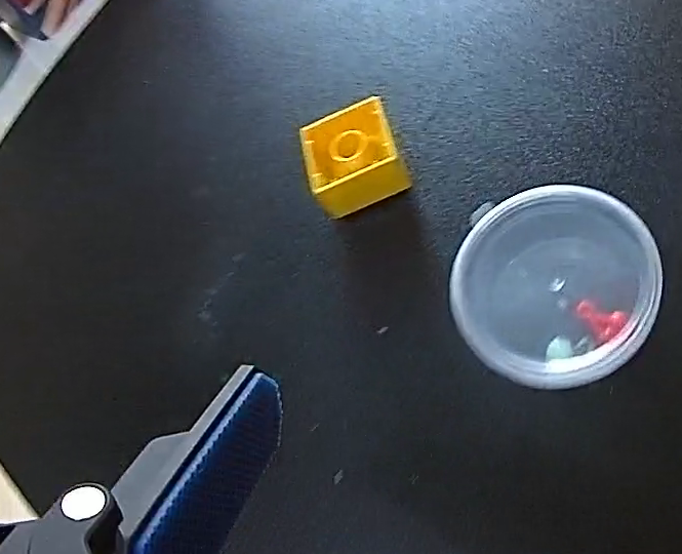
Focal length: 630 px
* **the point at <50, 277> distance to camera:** 297 millimeters.
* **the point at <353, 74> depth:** 268 millimeters.
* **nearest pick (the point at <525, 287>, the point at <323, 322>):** The point at <525, 287>.
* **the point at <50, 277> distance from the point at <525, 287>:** 235 millimeters.
